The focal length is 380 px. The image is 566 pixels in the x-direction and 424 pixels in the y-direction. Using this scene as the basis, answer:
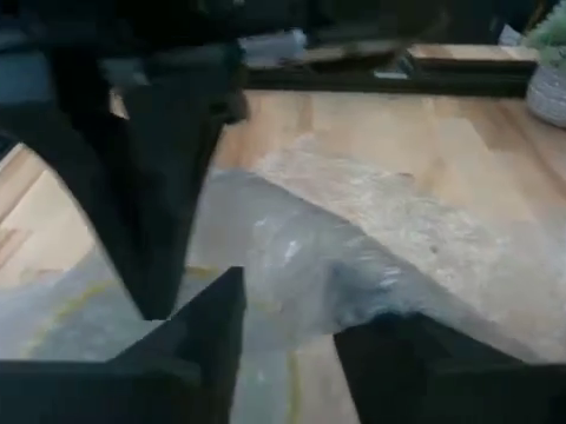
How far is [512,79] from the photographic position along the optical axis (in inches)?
20.05

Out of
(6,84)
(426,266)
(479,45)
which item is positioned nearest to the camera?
(6,84)

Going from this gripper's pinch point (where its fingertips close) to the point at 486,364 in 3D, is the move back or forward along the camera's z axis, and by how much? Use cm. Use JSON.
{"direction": "back", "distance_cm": 5.5}

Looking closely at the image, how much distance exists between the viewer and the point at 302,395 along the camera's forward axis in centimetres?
21.3

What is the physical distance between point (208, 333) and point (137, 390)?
32mm

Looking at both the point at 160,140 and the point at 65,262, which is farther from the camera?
the point at 65,262

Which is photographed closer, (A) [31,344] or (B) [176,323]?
(B) [176,323]

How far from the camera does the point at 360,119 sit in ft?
1.49

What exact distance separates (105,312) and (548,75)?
498mm

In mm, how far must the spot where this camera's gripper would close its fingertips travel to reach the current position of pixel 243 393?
128

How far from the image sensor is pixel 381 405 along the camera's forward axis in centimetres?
7.6

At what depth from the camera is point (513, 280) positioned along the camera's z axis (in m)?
0.28

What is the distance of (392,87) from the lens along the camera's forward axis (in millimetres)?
512

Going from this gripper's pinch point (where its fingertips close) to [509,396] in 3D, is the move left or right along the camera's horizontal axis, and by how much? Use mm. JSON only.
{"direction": "right", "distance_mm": 25}

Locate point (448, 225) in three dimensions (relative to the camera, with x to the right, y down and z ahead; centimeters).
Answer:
(13.4, 1.1, 32.3)

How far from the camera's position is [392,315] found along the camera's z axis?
2.98 inches

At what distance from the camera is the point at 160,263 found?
119mm

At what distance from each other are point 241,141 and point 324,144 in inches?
3.49

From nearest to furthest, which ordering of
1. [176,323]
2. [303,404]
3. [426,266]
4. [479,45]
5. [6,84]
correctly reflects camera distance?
[176,323] → [6,84] → [303,404] → [426,266] → [479,45]

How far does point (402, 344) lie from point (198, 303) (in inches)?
1.55

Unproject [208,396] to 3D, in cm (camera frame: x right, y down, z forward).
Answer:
(-1.2, 3.0, 6.0)

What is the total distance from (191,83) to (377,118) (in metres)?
0.39

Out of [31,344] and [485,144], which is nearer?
[31,344]

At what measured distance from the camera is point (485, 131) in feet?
1.46

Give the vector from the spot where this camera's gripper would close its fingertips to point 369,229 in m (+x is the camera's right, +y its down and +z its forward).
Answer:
(0.068, -0.005, 0.204)

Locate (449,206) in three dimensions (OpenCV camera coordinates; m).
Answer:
(0.142, -0.005, 0.342)

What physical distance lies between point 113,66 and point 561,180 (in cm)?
41.4
